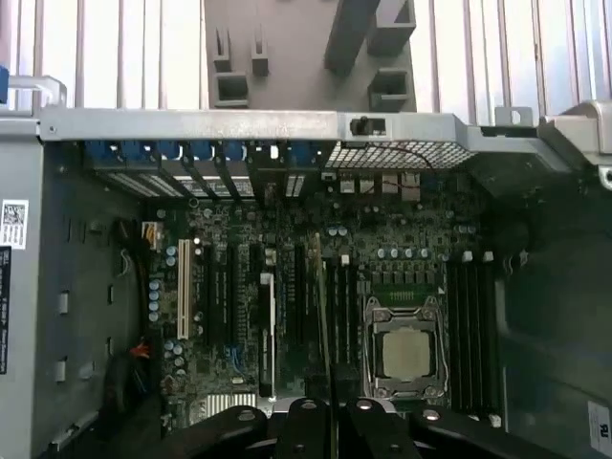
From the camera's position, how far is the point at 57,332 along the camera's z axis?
21.1 cm

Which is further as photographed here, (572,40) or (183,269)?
(572,40)

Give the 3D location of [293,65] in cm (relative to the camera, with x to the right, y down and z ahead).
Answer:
(-1.1, -16.9, 37.6)

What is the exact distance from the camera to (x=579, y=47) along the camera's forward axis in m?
0.409

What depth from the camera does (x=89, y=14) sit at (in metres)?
0.371

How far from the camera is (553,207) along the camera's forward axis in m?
0.283

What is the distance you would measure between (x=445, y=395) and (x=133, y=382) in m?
0.268

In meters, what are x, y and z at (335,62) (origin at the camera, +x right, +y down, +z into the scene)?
(0.030, -0.168, 0.368)

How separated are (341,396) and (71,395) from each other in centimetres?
18.1

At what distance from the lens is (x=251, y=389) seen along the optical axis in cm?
33.5

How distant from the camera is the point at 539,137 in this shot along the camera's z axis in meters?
0.233

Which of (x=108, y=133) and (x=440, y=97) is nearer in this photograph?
(x=108, y=133)

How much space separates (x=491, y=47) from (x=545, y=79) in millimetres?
68

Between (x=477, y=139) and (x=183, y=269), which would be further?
(x=183, y=269)

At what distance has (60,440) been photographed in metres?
0.209

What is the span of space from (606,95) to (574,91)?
36 millimetres

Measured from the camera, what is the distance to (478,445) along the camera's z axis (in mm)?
97

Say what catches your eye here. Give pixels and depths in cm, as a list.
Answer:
- processor socket (406, 348): 34.2 cm
